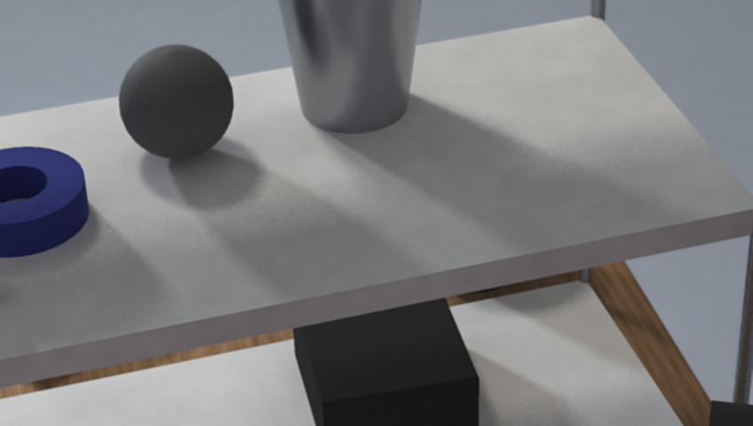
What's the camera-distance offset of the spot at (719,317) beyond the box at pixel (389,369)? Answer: ~118.1 cm
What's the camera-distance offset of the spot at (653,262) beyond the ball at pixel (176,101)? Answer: ~139.9 cm
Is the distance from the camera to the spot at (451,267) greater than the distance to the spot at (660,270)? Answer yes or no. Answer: no
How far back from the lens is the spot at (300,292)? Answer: ~81.1 cm
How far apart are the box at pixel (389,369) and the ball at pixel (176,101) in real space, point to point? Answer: ~21.2 cm
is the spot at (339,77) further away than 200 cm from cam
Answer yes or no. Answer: no
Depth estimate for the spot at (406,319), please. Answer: ~102.6 cm
